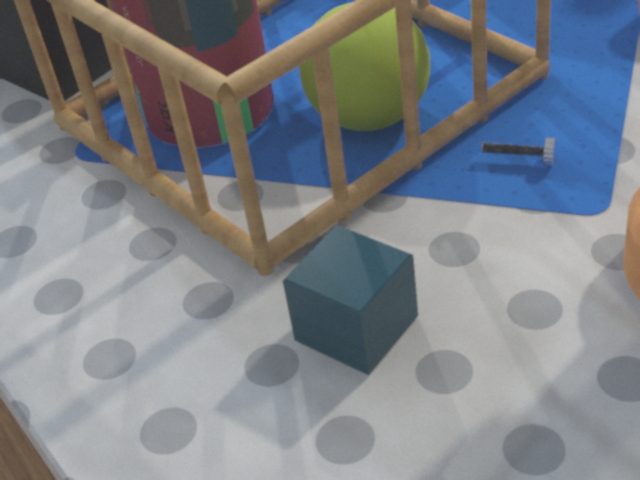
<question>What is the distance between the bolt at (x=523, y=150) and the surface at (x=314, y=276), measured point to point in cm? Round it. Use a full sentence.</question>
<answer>Taking depth into account, the bolt at (x=523, y=150) and the surface at (x=314, y=276) are 15cm apart.</answer>
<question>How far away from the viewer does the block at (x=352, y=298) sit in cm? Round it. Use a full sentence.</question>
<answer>The depth of the block at (x=352, y=298) is 43cm.</answer>
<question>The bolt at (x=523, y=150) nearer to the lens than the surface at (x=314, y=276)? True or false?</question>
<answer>False</answer>
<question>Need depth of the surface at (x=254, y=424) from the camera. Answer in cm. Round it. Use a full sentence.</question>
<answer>Measured from the camera, the surface at (x=254, y=424) is 44cm away.</answer>
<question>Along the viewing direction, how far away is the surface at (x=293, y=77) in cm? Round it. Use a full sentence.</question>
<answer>From the lens, the surface at (x=293, y=77) is about 63cm away.</answer>
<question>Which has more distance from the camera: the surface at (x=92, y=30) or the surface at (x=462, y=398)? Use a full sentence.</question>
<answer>Of the surface at (x=462, y=398) and the surface at (x=92, y=30), the one farther from the camera is the surface at (x=92, y=30).</answer>
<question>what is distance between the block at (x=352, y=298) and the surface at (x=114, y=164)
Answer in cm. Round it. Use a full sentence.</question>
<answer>The actual distance between the block at (x=352, y=298) and the surface at (x=114, y=164) is close to 20cm.</answer>
